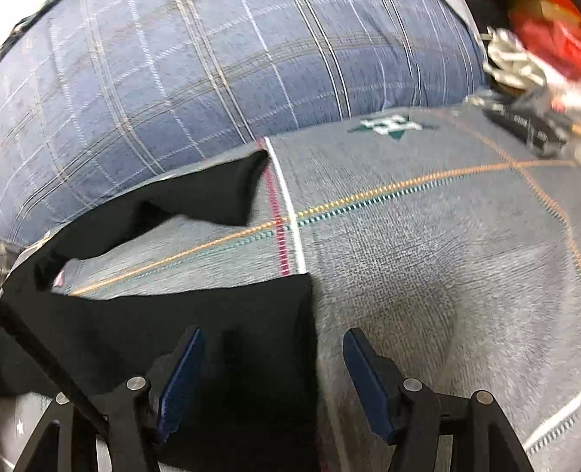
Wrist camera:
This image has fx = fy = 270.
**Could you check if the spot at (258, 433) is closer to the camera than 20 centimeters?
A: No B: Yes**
B

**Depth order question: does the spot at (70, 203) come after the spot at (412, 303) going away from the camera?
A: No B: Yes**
B

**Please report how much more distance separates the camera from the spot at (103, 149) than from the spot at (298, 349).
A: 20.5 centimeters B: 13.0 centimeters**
A

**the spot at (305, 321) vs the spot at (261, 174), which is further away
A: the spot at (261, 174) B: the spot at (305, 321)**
A

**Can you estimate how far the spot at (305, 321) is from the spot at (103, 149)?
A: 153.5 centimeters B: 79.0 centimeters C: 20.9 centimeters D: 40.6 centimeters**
D

